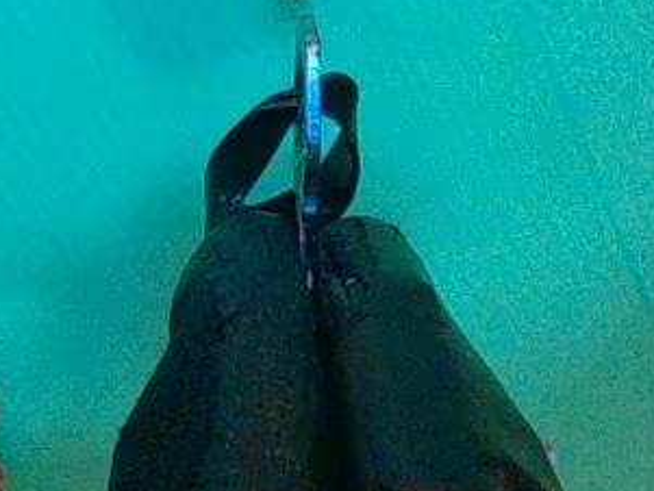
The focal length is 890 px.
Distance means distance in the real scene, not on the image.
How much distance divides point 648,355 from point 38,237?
0.431ft

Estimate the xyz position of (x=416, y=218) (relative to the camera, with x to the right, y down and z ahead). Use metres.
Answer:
(0.016, -0.005, 0.167)

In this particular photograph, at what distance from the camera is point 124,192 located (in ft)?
0.479

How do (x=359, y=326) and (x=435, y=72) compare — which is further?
(x=435, y=72)

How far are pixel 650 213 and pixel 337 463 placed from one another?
136mm

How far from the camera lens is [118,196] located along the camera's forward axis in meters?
0.146

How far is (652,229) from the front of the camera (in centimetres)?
18.8

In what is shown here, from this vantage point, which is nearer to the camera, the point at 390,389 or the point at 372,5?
the point at 390,389

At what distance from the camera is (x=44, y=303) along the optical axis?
148mm

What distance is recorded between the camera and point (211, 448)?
0.065m

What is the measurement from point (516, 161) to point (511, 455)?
0.360 ft

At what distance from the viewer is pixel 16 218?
0.141 metres

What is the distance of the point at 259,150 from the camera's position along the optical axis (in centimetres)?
9.9

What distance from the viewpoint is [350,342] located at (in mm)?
75

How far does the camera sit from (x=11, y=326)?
0.147 meters

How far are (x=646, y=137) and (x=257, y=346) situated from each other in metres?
0.130

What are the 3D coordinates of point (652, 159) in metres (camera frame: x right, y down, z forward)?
(0.064, -0.017, 0.182)

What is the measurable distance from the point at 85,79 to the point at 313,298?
73mm

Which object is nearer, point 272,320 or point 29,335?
point 272,320

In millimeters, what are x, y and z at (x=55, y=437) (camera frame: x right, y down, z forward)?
(-49, 35, 157)

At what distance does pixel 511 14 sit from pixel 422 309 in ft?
0.321
